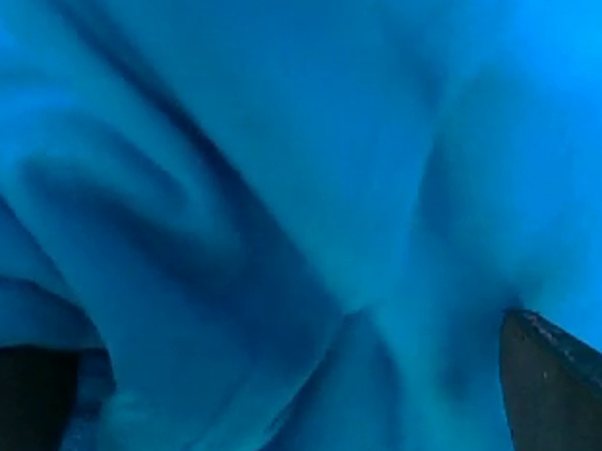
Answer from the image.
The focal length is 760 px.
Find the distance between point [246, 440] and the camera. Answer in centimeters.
The camera is 13 cm from point [246, 440].
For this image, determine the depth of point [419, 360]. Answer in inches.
About 5 in from the camera.
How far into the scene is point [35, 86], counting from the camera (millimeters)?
The depth is 109 mm.
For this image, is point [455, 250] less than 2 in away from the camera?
No
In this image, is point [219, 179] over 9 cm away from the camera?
Yes
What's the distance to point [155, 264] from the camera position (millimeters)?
It's roughly 121 mm from the lens.
